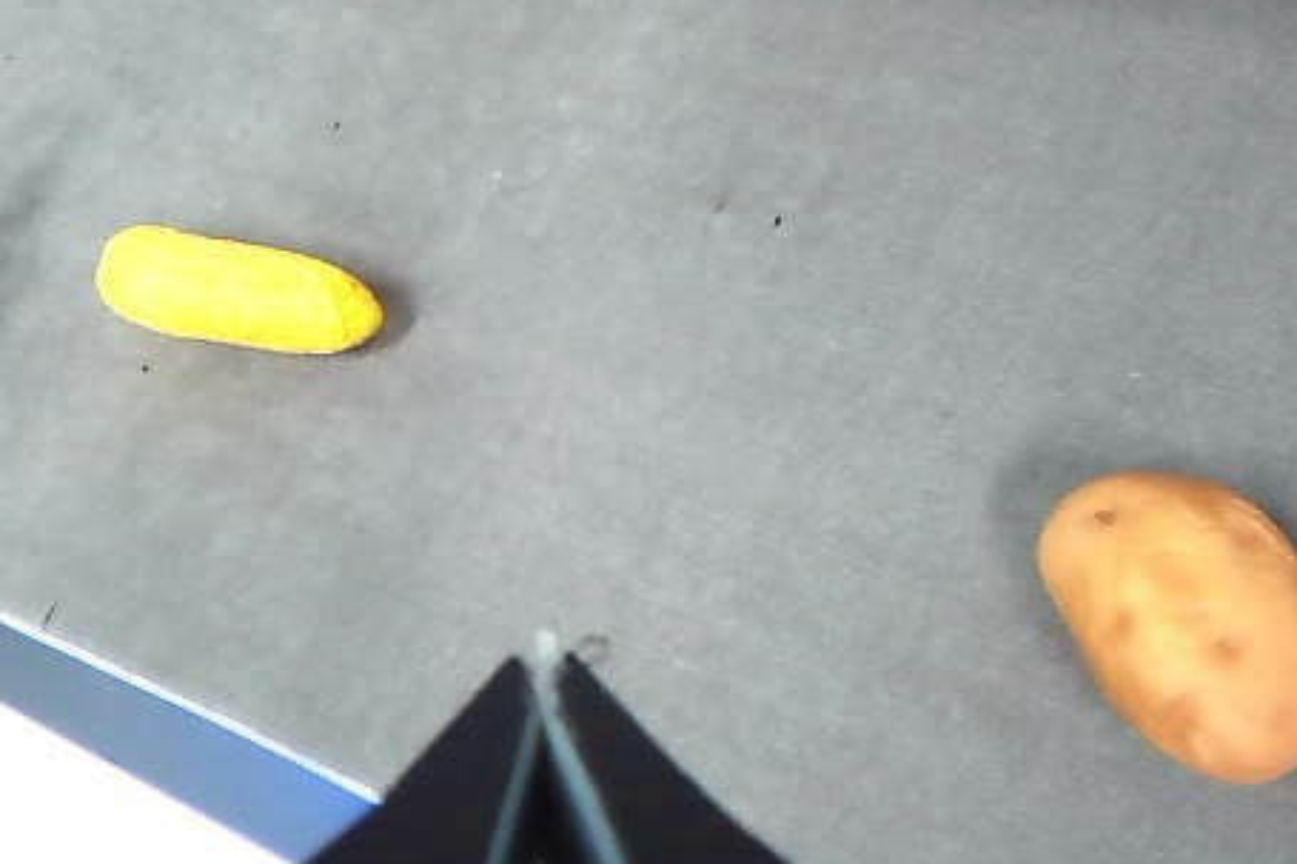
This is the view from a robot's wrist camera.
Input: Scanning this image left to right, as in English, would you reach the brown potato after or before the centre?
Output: after
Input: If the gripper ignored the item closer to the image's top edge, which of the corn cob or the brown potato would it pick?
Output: the brown potato
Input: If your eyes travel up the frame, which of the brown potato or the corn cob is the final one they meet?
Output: the corn cob
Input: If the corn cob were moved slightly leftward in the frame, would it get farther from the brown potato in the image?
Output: yes
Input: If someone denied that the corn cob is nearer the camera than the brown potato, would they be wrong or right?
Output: right
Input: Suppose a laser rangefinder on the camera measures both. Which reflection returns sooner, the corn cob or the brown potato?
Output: the brown potato
